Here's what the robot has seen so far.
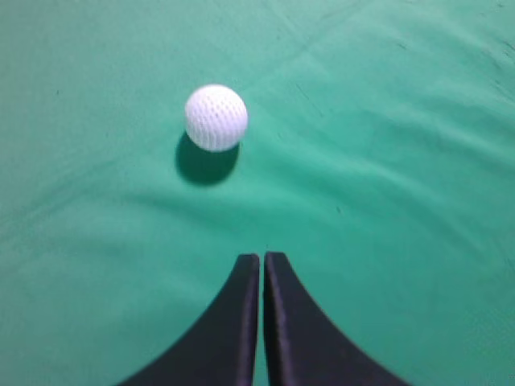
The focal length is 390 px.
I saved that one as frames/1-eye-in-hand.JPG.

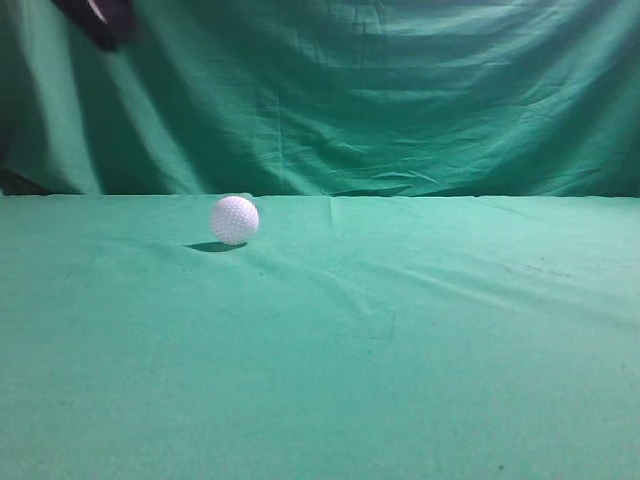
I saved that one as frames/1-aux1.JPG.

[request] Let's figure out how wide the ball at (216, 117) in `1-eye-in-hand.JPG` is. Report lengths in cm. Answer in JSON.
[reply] {"estimate_cm": 3.8}
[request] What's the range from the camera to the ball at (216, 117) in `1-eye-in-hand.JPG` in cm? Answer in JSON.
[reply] {"estimate_cm": 22.8}
